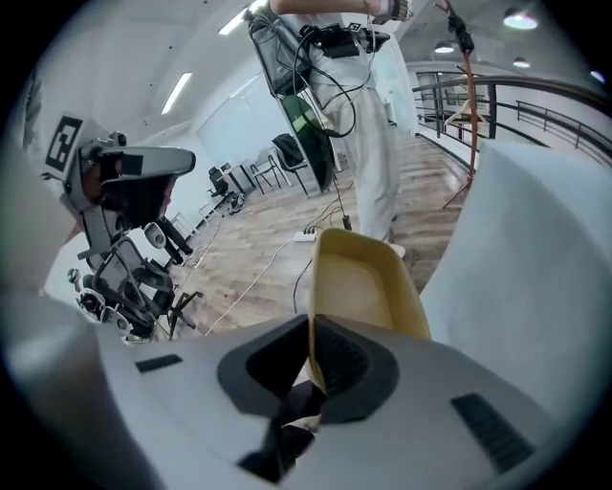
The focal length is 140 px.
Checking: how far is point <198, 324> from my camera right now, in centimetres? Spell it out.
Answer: one hundred eight centimetres
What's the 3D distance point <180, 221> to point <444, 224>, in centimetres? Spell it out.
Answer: four hundred seventy-nine centimetres
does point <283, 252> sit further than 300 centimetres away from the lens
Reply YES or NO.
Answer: NO
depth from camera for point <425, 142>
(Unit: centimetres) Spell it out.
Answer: one hundred seventy-seven centimetres
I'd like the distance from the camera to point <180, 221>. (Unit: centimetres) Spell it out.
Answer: two hundred ninety-one centimetres
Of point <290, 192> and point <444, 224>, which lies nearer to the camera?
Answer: point <444, 224>
